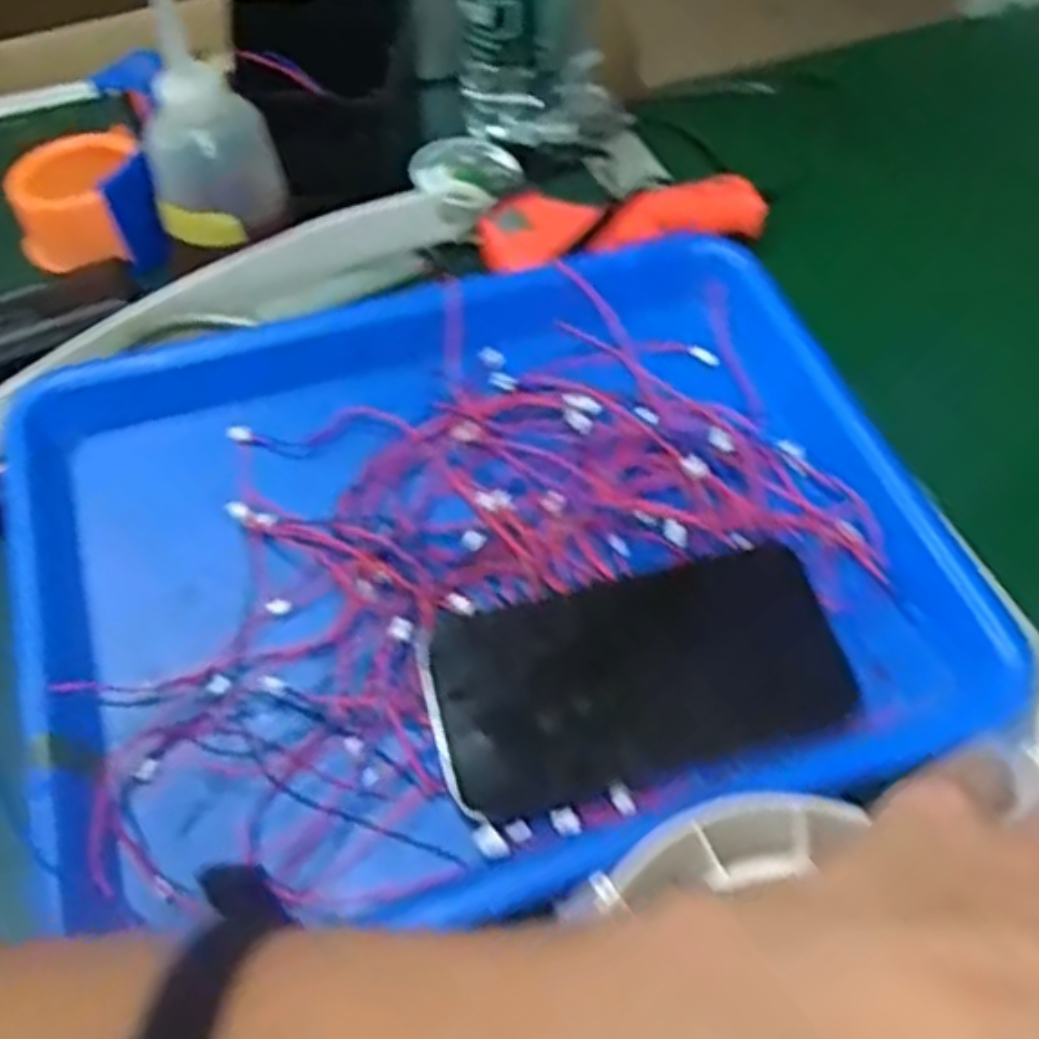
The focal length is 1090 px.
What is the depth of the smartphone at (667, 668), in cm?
39.0
